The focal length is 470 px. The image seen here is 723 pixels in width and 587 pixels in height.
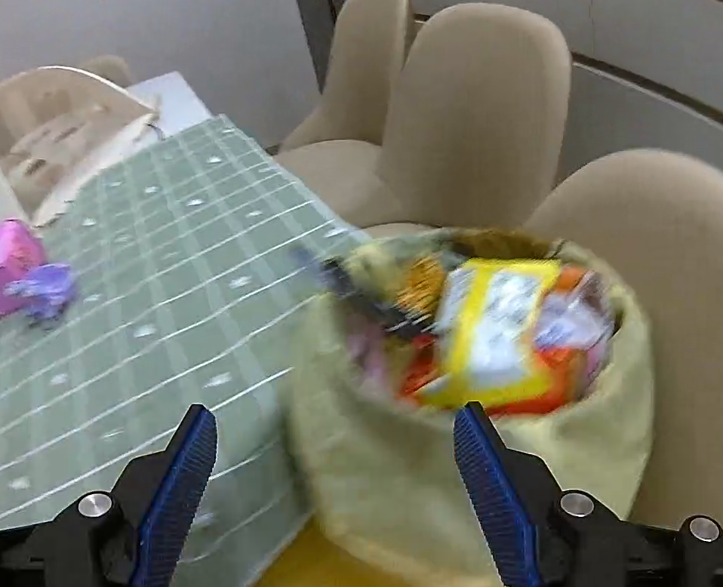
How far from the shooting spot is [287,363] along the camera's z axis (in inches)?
13.09

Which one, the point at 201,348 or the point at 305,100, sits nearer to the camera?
the point at 201,348

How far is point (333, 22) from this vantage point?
1669 millimetres

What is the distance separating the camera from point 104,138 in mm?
764

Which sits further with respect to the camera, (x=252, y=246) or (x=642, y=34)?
(x=642, y=34)

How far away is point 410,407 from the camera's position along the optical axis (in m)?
0.23

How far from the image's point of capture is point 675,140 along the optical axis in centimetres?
63.0

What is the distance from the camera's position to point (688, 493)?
0.790 feet

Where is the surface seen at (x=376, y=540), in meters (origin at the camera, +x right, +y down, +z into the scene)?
(0.010, 0.144, 0.245)

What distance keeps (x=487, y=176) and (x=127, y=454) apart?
66.2 cm

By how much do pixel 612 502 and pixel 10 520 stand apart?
42.1 centimetres

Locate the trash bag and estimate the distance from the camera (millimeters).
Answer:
(409, 493), 249 millimeters

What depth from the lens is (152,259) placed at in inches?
18.42

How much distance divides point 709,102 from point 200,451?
2.636 ft

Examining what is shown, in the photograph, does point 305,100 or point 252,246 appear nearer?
point 252,246

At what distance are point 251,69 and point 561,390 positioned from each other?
2.22 m

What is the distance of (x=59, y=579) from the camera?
0.05 m

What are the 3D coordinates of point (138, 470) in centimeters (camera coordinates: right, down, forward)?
(-4.7, 3.8, 8.7)
